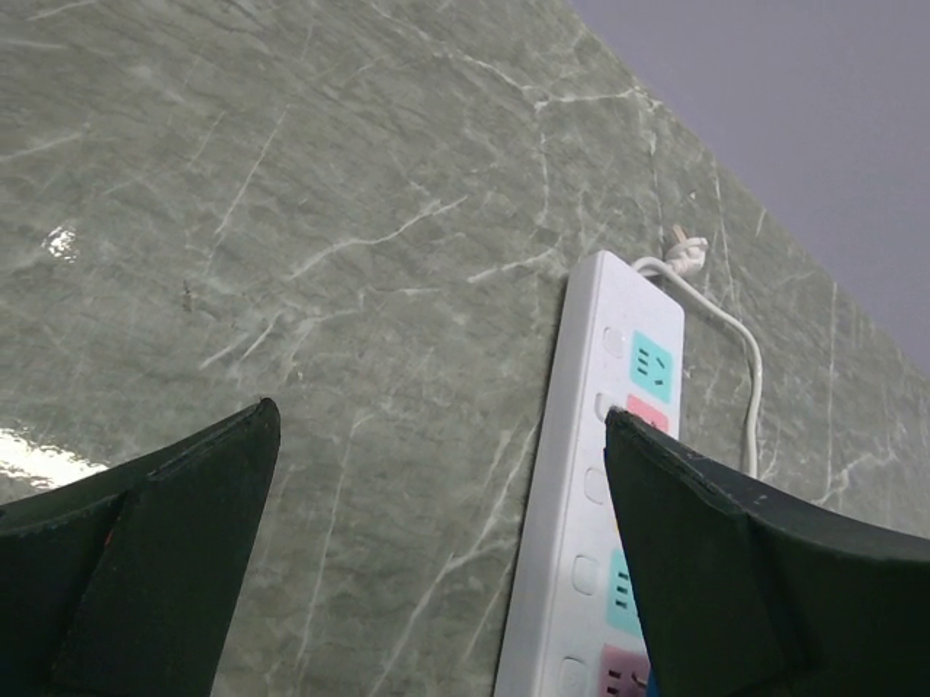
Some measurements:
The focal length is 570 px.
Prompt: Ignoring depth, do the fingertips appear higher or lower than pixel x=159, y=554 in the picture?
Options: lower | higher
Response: higher

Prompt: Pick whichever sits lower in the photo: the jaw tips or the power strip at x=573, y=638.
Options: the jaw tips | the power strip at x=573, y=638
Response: the power strip at x=573, y=638

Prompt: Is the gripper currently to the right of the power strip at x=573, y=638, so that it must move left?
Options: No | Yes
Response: No

